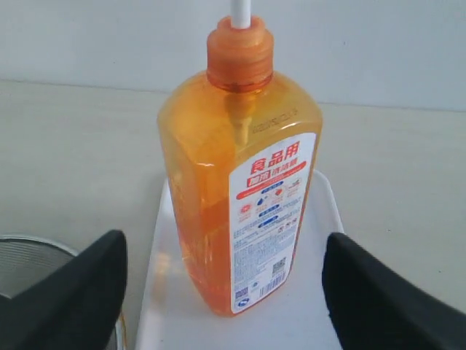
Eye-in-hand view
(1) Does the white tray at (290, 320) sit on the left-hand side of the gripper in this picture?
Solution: no
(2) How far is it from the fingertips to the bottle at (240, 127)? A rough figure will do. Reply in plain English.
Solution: About 8 centimetres straight-line.
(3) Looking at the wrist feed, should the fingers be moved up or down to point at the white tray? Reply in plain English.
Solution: That's a move down.
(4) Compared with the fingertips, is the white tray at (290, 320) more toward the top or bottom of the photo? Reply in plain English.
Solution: The white tray at (290, 320) is nearer the bottom of the photo than the fingertips.
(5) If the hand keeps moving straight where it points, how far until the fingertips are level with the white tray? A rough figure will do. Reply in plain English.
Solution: 14 centimetres in the pointing direction.
